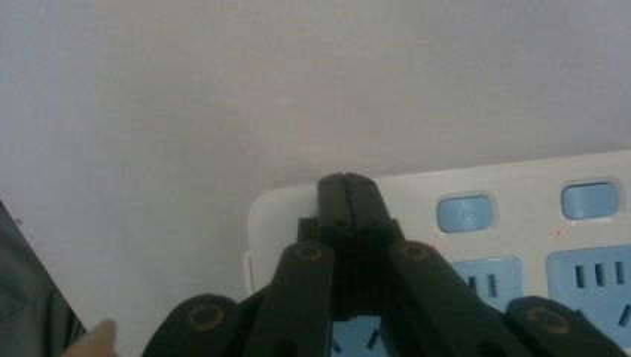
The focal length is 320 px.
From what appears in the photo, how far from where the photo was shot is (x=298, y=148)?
139mm

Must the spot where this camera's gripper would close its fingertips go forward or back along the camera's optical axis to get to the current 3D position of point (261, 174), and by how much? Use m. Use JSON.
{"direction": "forward", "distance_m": 0.027}

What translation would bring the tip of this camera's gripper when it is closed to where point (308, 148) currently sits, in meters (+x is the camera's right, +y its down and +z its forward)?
(-0.011, -0.020, 0.027)

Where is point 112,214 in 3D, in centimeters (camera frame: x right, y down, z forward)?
(-8.8, 1.6, 14.0)

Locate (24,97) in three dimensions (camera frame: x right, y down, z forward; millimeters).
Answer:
(-126, -35, 140)

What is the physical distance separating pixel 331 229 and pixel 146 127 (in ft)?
0.346

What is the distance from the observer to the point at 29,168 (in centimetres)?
14.0

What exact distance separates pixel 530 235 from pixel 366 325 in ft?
0.206

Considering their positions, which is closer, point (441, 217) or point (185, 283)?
point (441, 217)

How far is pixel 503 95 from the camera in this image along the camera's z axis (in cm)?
13.7

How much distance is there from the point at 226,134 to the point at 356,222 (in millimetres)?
83

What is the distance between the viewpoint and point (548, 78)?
137mm

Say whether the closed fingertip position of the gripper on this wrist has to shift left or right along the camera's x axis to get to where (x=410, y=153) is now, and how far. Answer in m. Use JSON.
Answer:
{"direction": "right", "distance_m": 0.032}

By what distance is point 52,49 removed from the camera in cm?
14.0

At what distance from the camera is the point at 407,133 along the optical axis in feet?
0.454

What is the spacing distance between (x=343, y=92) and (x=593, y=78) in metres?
0.106

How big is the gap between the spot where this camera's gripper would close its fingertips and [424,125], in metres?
0.054

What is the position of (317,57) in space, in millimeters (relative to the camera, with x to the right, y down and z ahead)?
(1, -52, 138)

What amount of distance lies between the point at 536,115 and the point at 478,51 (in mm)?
37

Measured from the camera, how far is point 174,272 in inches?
5.51

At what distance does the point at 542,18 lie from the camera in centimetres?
13.6

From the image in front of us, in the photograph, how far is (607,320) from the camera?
0.353 ft

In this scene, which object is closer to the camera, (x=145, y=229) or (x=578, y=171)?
(x=578, y=171)

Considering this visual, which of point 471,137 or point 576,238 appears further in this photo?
point 471,137

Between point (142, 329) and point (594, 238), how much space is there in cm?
17.8
